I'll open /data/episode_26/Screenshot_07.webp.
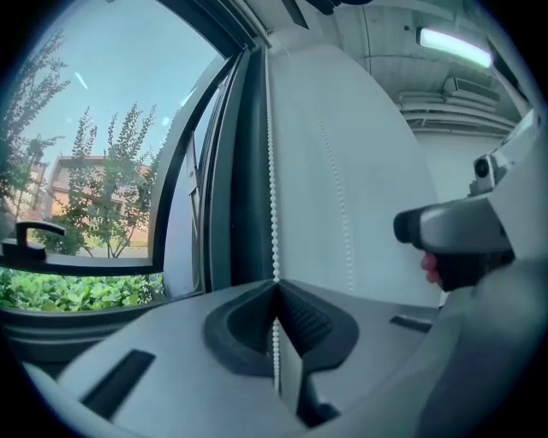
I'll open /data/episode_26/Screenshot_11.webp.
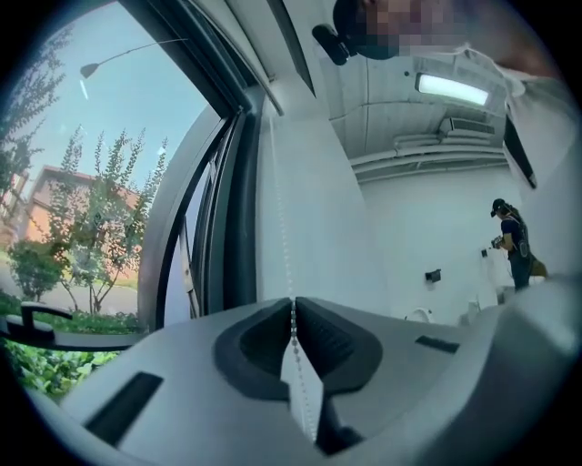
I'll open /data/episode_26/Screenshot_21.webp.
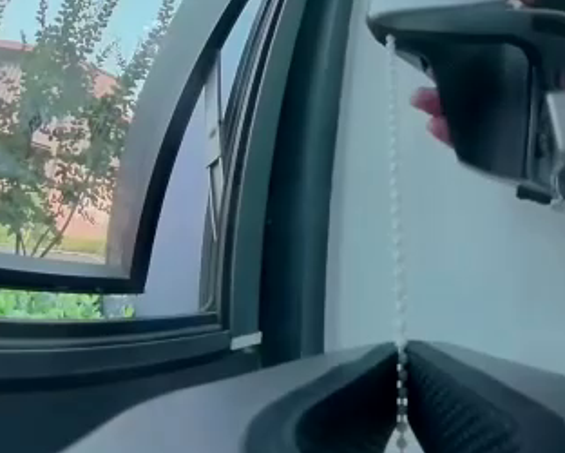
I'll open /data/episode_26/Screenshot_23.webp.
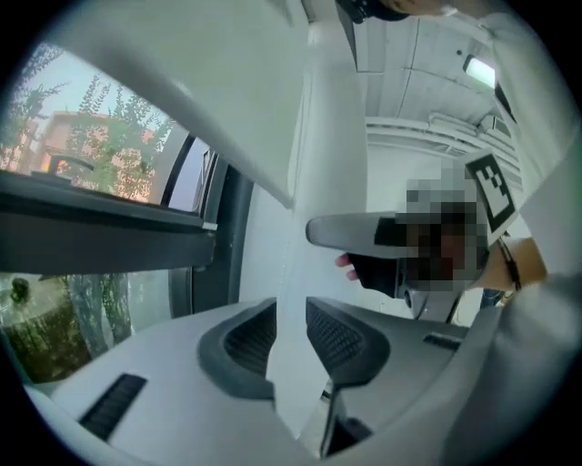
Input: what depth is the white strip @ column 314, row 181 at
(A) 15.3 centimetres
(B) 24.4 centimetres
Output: B
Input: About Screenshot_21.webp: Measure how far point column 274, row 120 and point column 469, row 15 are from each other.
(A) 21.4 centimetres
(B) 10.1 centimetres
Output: A
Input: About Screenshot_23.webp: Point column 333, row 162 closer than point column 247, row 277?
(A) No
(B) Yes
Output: B
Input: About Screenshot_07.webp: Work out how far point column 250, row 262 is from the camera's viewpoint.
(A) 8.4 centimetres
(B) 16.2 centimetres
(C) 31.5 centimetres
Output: B
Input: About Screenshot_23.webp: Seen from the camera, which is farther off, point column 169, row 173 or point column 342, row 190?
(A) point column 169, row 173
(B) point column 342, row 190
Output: A
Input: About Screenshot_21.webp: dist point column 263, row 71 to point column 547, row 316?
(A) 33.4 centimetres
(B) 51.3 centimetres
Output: A
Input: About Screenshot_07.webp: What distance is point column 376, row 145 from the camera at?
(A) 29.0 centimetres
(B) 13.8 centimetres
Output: B
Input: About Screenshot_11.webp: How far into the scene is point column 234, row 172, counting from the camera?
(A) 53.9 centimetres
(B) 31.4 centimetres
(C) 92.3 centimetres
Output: B
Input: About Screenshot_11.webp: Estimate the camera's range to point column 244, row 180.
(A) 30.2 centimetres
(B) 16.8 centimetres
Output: A
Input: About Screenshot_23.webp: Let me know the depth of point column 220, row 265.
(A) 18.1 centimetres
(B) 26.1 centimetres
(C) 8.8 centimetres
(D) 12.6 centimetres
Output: B
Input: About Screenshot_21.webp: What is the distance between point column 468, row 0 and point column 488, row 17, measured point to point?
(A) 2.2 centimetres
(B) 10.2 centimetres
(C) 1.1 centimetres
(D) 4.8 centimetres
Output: C
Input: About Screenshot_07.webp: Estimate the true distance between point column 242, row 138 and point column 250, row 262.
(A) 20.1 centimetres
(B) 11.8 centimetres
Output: A
